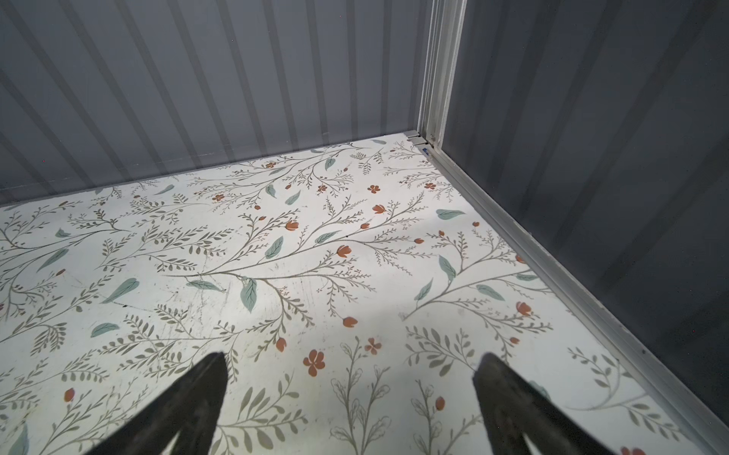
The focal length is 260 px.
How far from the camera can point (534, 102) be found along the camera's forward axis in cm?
28.6

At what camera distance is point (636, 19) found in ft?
0.63

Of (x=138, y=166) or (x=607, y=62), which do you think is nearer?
(x=607, y=62)

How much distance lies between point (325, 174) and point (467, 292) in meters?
0.24

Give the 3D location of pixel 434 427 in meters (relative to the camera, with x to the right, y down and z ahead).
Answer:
(0.053, 0.122, 0.162)

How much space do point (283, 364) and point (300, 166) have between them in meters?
0.27

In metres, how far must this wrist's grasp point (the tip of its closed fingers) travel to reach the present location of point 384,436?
0.10

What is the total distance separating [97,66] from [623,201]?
0.61 meters

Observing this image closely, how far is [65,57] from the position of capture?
32.2cm

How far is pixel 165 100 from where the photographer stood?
37.7cm

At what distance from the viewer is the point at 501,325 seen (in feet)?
0.67

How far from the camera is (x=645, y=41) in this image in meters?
0.19

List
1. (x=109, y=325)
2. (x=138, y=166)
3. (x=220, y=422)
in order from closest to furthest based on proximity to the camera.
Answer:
(x=220, y=422) < (x=109, y=325) < (x=138, y=166)

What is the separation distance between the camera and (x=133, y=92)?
0.36m

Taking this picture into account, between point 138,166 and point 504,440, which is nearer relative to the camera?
point 504,440

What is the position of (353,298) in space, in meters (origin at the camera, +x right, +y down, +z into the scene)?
(0.002, 0.065, 0.229)

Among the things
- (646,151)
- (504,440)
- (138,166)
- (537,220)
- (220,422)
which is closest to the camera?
(504,440)

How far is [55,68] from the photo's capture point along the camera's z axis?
0.33m

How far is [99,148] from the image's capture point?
0.39 meters

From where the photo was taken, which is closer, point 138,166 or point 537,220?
point 537,220

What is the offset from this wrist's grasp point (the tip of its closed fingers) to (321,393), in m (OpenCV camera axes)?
(-0.020, 0.062, 0.084)

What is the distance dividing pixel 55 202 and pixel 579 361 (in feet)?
2.06

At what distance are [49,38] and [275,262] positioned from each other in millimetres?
383

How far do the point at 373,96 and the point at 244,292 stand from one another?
0.37 meters

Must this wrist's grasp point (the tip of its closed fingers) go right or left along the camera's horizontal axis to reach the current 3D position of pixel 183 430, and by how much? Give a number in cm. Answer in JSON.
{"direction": "left", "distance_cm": 4.3}

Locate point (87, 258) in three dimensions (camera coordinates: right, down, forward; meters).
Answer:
(-0.295, 0.038, 0.285)

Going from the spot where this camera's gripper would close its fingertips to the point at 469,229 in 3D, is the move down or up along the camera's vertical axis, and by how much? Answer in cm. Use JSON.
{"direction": "up", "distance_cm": 4.2}
